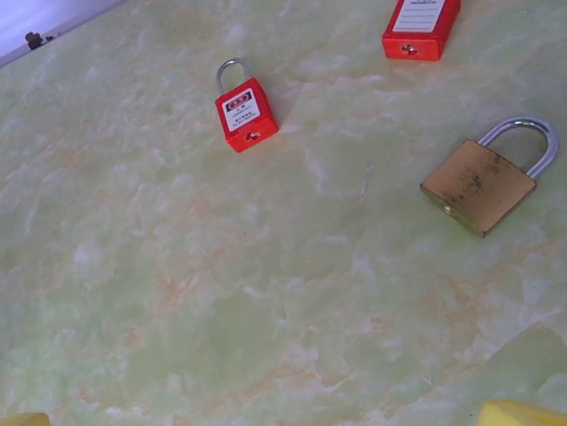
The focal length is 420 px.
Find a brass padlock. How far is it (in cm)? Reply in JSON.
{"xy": [486, 180], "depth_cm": 23.7}
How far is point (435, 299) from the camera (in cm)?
24.8
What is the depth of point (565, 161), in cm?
23.8
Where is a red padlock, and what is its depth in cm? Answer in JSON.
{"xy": [246, 112], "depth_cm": 32.7}
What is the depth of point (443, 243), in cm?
25.4
